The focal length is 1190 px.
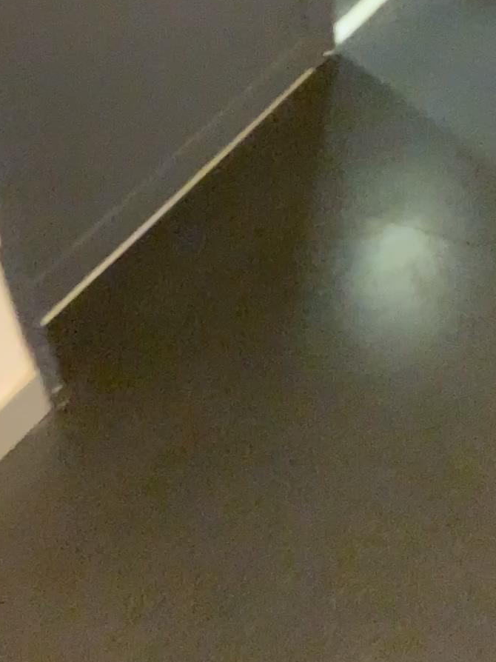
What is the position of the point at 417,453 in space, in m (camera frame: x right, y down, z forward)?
(0.22, 0.16, 1.56)

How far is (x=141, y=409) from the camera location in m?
1.66

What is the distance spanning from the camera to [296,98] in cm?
209

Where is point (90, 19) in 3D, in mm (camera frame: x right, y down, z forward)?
(-219, -428, 1620)

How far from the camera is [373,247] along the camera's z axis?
5.96 ft

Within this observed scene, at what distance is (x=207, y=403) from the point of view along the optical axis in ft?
5.43

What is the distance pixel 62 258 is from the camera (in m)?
1.74

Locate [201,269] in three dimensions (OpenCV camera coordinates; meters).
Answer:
(-0.07, -0.09, 1.83)

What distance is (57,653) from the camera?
1.44 m

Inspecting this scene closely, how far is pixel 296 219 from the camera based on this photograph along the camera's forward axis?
1875 mm

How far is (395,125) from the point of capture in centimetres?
200

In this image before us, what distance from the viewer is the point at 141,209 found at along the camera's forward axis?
1892 mm
